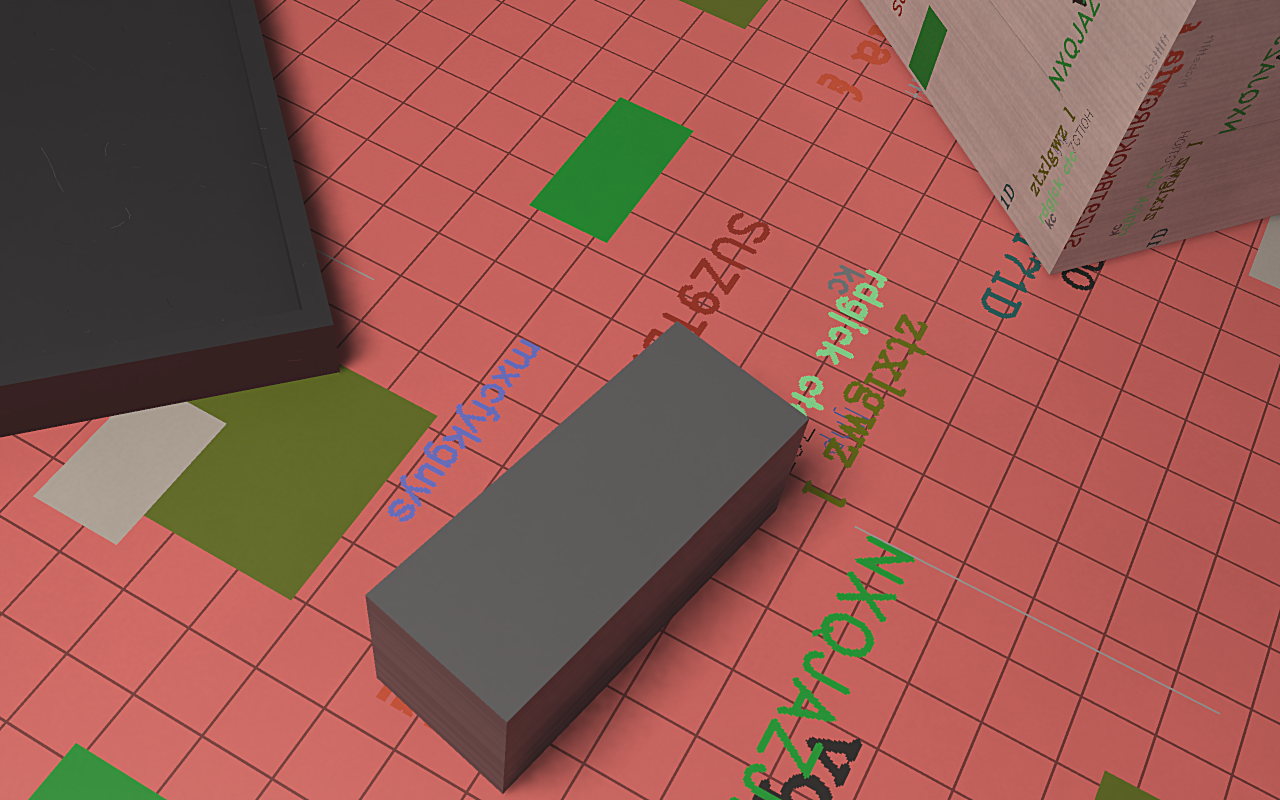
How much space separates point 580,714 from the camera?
0.20 meters

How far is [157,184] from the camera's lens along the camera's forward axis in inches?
9.52

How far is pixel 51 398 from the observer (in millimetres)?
210

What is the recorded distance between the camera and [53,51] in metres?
0.26

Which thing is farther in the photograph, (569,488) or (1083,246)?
(1083,246)

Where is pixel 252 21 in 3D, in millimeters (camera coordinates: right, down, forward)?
(-71, -69, 253)

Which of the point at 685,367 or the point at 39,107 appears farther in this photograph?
the point at 39,107

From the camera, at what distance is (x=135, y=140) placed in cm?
24.7

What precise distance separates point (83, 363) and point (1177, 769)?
6.80 inches

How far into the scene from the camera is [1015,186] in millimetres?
257

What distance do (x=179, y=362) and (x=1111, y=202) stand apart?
6.22 inches

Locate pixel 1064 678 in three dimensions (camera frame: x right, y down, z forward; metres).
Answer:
(0.064, 0.042, 0.209)

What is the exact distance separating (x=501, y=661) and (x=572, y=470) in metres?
0.03

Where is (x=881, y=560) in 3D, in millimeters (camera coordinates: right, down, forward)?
(38, 25, 217)

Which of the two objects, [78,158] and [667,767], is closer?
[667,767]

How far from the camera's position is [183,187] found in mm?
242

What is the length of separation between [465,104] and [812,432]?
0.310 feet

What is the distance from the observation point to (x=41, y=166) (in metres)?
0.24

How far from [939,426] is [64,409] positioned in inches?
5.53

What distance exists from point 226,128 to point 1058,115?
14.8 centimetres

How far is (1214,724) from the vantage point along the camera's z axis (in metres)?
0.21
